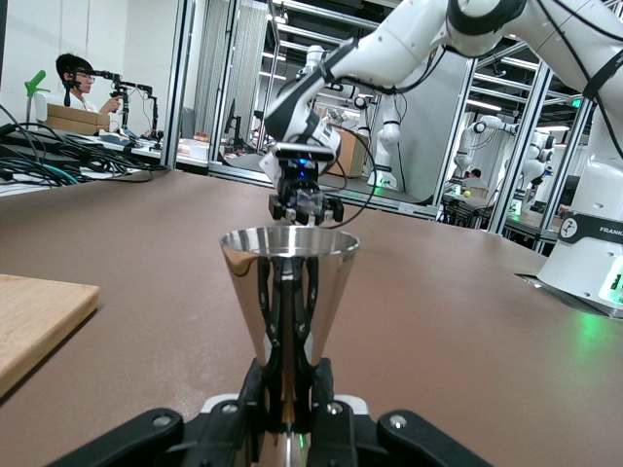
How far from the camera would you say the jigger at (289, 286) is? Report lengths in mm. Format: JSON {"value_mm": 110}
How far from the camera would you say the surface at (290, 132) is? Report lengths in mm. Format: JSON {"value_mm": 677}
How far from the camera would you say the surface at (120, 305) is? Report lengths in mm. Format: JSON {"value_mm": 332}
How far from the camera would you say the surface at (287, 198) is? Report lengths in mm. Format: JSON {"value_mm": 683}
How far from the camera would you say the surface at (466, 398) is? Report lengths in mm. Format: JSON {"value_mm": 301}
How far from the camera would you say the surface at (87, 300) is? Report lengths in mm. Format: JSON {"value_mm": 296}
